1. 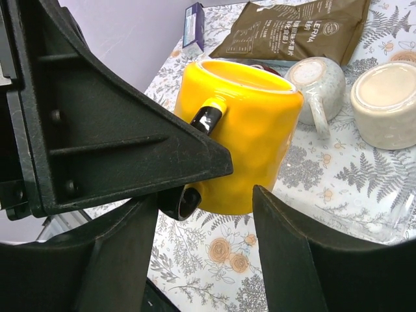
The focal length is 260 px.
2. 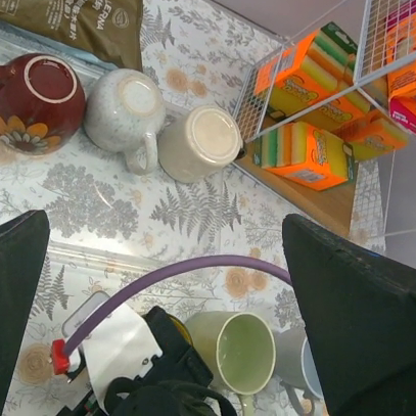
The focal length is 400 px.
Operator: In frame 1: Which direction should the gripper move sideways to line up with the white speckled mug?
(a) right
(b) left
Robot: a
